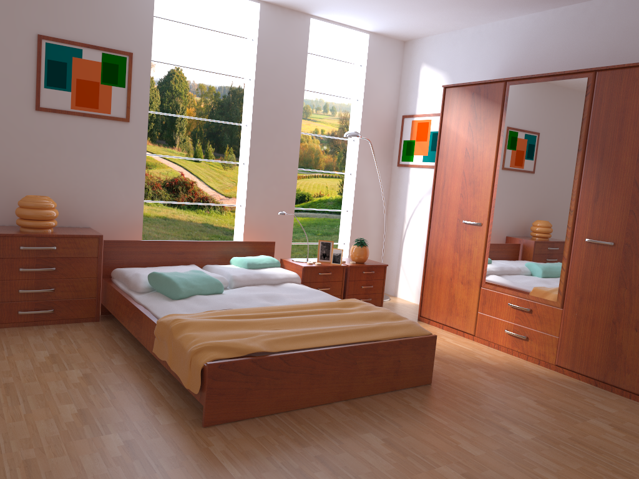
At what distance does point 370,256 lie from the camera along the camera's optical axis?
578 centimetres

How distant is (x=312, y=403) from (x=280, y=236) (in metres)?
2.52

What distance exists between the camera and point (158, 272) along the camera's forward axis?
11.8 ft

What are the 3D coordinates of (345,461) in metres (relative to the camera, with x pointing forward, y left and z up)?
(2.28, -0.11, -0.92)

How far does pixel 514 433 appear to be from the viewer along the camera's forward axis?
2.69 meters

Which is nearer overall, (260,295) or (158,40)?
(260,295)

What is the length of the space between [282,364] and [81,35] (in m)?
2.89

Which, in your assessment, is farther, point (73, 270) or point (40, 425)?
point (73, 270)

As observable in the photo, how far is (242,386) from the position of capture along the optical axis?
2544 millimetres

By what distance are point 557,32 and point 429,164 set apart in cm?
159

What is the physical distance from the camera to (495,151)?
4129mm

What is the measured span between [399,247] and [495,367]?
2161mm

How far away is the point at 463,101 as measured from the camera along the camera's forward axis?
4392mm

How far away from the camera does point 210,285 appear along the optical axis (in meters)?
3.69

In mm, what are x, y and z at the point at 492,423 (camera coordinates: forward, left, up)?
(2783, -868, -927)

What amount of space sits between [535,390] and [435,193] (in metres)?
1.87

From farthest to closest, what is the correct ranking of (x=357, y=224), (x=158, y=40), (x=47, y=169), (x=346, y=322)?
(x=158, y=40), (x=357, y=224), (x=47, y=169), (x=346, y=322)

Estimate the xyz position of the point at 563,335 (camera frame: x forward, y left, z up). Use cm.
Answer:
(366, -162, -64)

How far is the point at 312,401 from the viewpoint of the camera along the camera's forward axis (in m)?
2.78

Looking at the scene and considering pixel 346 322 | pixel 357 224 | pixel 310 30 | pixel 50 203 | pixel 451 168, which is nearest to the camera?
pixel 346 322

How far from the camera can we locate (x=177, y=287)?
11.3 ft

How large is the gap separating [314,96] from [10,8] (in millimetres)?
4012

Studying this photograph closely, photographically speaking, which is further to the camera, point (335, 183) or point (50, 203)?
point (335, 183)
